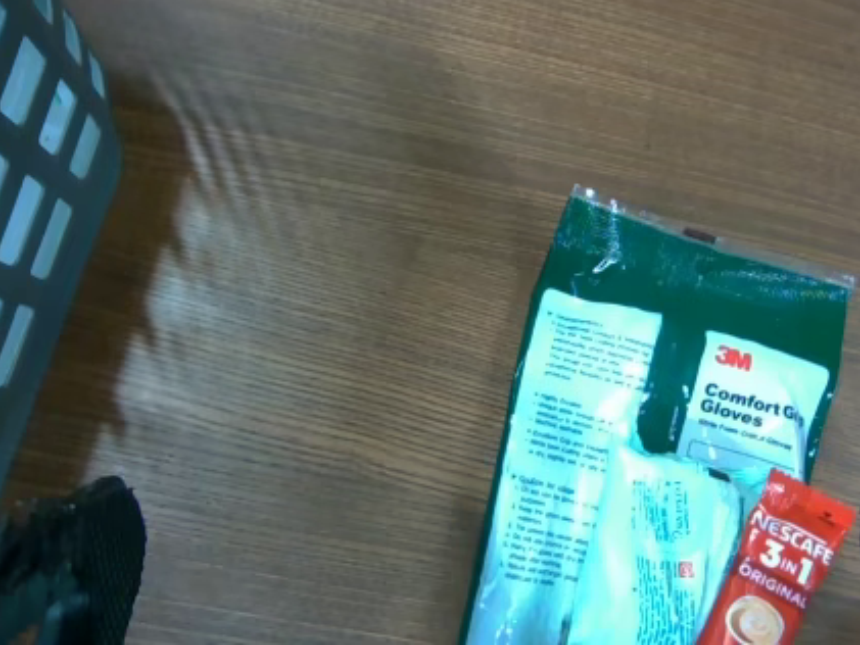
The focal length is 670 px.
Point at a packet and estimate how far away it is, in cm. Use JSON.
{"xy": [799, 523], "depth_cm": 23.2}
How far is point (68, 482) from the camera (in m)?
0.25
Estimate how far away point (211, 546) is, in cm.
25.4
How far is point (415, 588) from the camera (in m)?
0.26
